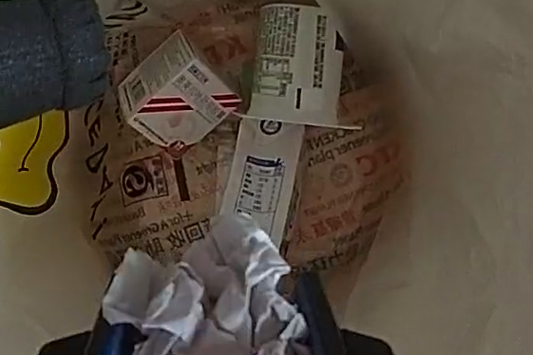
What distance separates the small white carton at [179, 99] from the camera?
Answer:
Maybe 33.7 centimetres.
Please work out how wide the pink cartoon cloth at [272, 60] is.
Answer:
I don't see the pink cartoon cloth anywhere in the frame.
